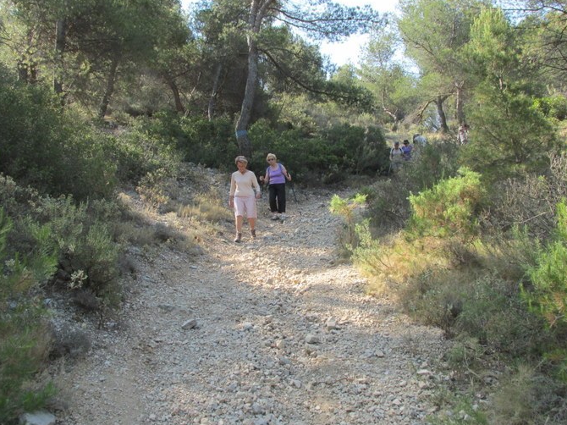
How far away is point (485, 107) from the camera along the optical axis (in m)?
7.08

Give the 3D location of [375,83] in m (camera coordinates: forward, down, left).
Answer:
(37.51, -10.13, -7.21)

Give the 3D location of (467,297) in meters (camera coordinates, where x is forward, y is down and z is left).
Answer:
(4.70, 0.83, -1.80)

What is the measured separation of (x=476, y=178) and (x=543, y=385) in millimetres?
3644

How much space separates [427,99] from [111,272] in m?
25.6

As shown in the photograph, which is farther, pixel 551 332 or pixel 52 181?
pixel 52 181

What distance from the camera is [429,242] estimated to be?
6.36 meters

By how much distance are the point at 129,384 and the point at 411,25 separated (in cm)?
2673

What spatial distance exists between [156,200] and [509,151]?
21.1 feet

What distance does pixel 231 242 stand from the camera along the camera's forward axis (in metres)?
8.64

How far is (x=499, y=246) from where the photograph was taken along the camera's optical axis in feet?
18.3

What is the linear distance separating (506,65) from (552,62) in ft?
20.2

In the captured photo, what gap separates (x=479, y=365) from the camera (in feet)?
13.1

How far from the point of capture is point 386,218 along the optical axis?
27.5 feet

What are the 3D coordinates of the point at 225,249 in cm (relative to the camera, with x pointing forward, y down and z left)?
(823, 63, 100)

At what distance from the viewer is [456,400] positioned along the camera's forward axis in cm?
363

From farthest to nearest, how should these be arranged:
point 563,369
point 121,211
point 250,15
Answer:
point 250,15, point 121,211, point 563,369

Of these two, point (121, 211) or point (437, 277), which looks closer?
point (437, 277)

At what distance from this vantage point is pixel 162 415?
3.60 meters

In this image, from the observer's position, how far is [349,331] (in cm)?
493

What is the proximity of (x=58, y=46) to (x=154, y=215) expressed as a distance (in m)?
7.23

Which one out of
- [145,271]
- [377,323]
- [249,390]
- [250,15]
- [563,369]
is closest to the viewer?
[563,369]

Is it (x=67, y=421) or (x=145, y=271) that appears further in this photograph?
(x=145, y=271)
